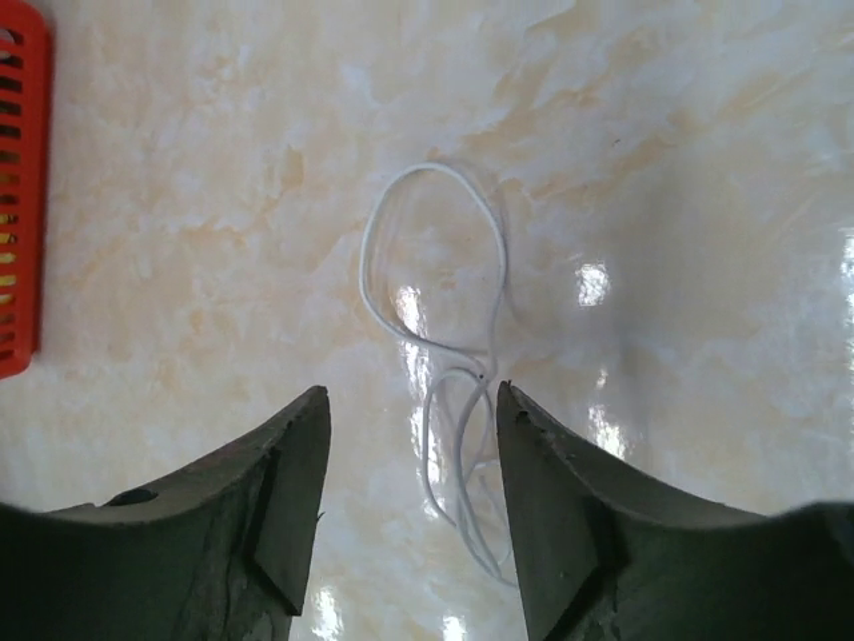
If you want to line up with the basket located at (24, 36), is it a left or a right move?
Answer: left
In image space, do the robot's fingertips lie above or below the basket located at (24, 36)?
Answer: below
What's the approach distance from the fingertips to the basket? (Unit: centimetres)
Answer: 26.2
